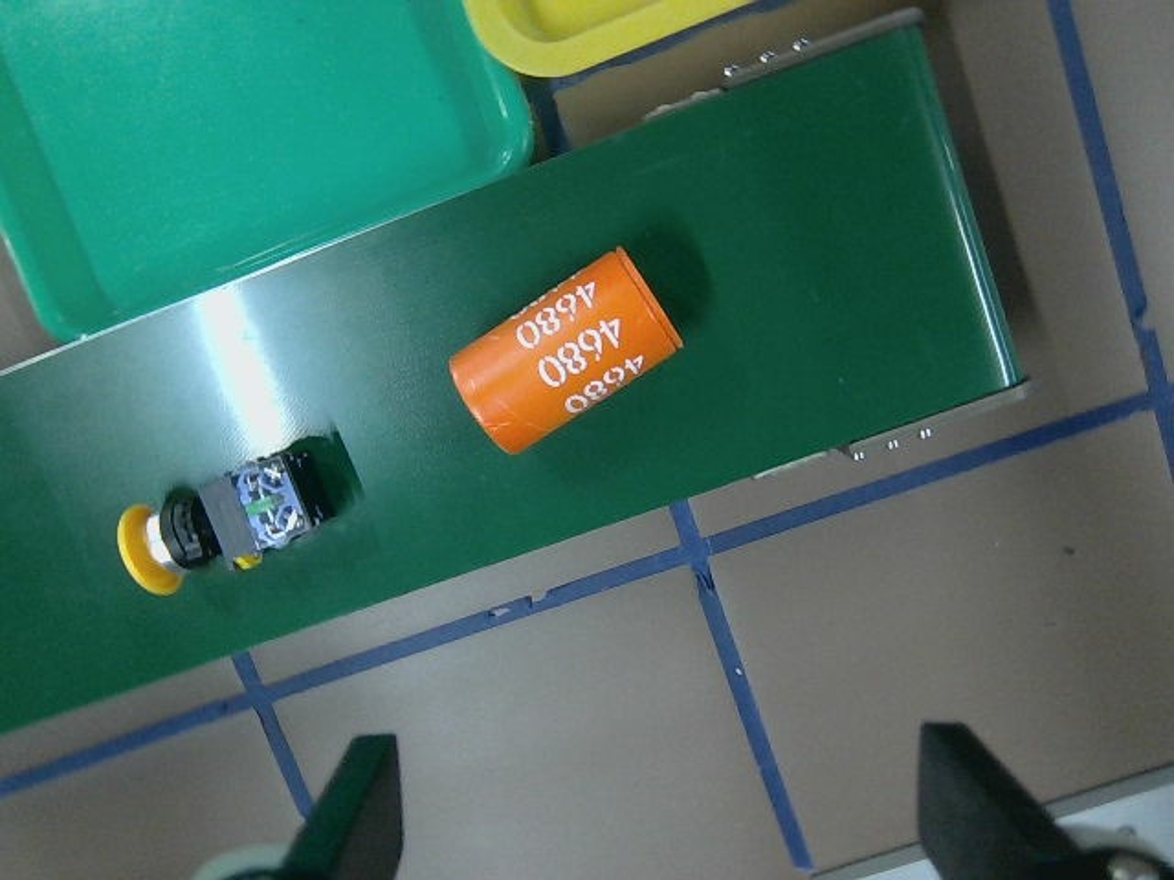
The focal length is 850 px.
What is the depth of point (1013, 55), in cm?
39.0
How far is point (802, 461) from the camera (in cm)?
35.1
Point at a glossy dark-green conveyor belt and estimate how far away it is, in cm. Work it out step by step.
Location: (789, 211)
Edge pixels: (405, 219), (518, 552)
Span in pixels = √((518 − 405)² + (552 − 219)²) = 352 px
True span ≈ 14.5 cm
Depth = focal length × true span / span in pixels = 850 × 14.5 / 352 = 35.0 cm
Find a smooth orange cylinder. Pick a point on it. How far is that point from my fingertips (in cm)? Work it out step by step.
Where the fingertips would meet: pixel (653, 747), depth ≈ 16.0 cm
Smooth orange cylinder: pixel (597, 330), depth ≈ 31.5 cm
Ahead = object depth − fingertip depth = 31.5 − 16.0 = 15.5 cm
Right of the fingertips ≈ -0.9 cm
Down from the fingertips ≈ -9.8 cm
Straight-line distance = √(ahead² + right² + down²) = √(15.5² + (-0.9)² + (-9.8)²) = 18.4 cm
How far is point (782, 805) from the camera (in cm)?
45.1
